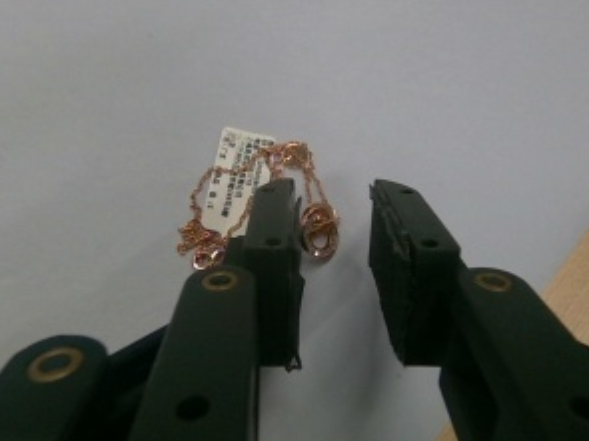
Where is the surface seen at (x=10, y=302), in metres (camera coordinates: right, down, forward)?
(-0.066, 0.019, 0.102)

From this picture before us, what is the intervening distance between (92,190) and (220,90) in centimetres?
4.5

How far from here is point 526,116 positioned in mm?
140

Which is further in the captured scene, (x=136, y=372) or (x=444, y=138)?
(x=444, y=138)

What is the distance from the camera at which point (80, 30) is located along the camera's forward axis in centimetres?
12.6

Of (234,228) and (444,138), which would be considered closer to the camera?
(234,228)

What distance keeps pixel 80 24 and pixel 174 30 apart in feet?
0.086

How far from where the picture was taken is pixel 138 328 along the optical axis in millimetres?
104

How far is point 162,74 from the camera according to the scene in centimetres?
12.5

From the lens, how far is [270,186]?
98 mm

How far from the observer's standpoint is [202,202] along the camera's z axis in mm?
115

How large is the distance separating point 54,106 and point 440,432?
0.131 metres

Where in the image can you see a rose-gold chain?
(194,236)

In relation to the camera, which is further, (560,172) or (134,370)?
(560,172)

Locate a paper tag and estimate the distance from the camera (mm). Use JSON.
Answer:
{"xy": [236, 156], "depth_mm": 119}

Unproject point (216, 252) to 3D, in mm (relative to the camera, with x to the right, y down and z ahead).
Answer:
(-20, 8, 110)

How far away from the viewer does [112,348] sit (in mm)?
102

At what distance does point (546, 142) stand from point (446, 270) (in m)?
0.091

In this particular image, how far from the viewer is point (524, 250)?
12.5cm
